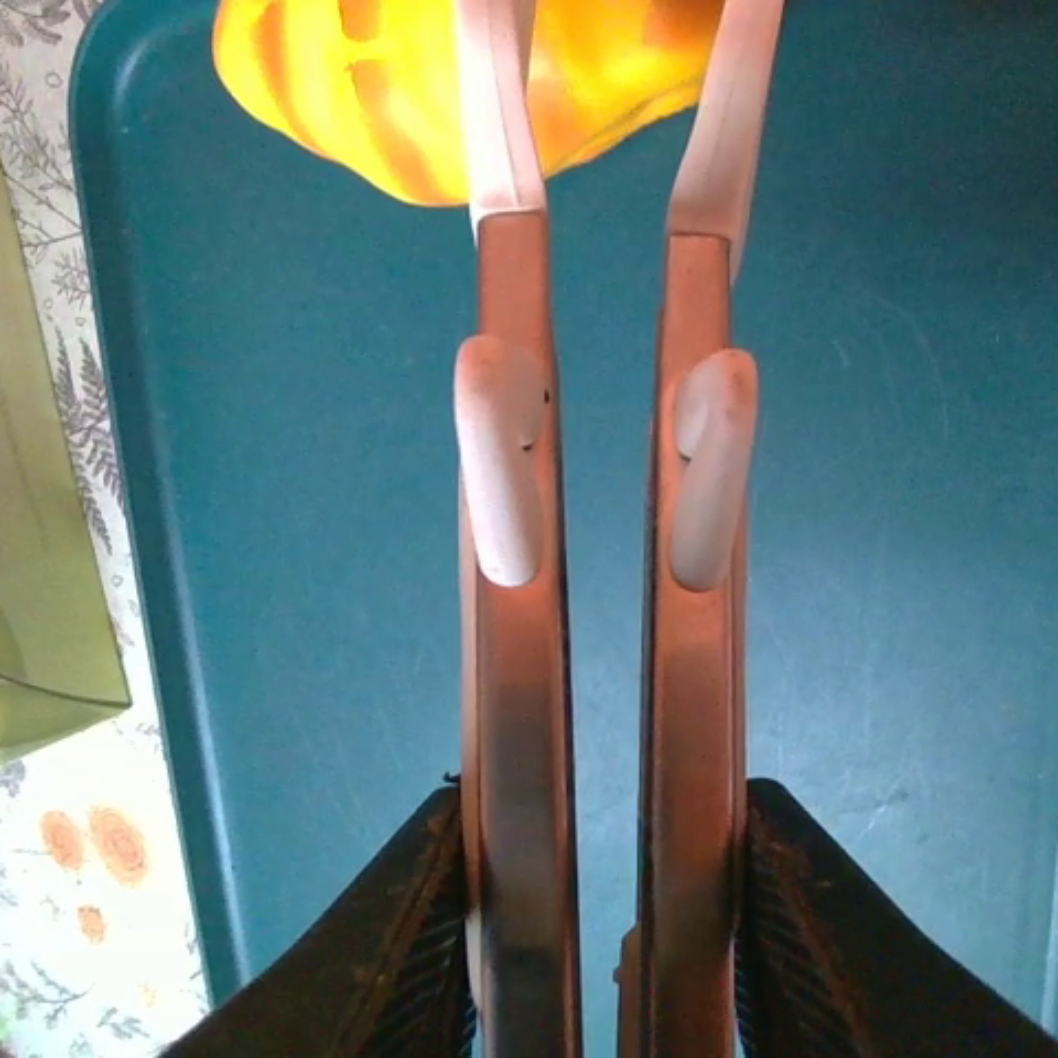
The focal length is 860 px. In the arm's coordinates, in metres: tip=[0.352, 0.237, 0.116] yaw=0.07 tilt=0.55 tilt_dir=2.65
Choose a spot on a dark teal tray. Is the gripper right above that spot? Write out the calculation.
Dark teal tray: pixel (964, 298)
Going straight down, the gripper lands at: (605, 824)
Gap right in the image ~ 0.025 m
Gap up in the image ~ 0.062 m
Image right, in the arm's axes = (cos(yaw), sin(yaw)) = (cos(0.07), sin(0.07)) = (0.998, 0.070)
Image up, in the arm's axes = (-sin(yaw), cos(yaw)) = (-0.070, 0.998)
Move = gap right * image right + gap up * image up = 0.025 * (0.998, 0.070) + 0.062 * (-0.070, 0.998) = (0.021, 0.064) m
Goal = tip + move = (0.352, 0.237) + (0.021, 0.064) = (0.373, 0.301) m
Distance to move = sqrt(0.021**2 + 0.064**2) = 0.067 m
Lined up (within 0.02 m)? 0.067 >= 0.02, so no
